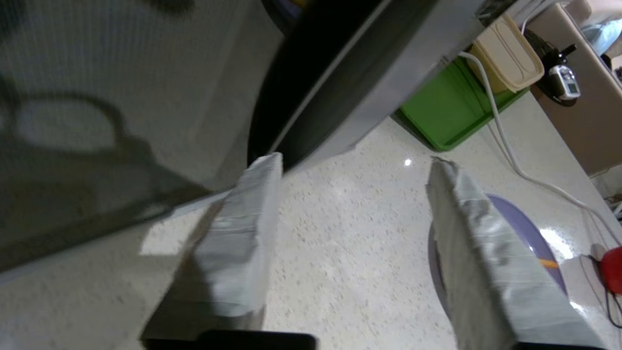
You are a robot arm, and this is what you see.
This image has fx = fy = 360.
The distance between the camera and point 566,11 comes out to 60.0 in.
Point 417,180 appears at a camera distance of 17.1 in.
Of point 328,231 and point 555,15, the camera is farther from point 555,15.
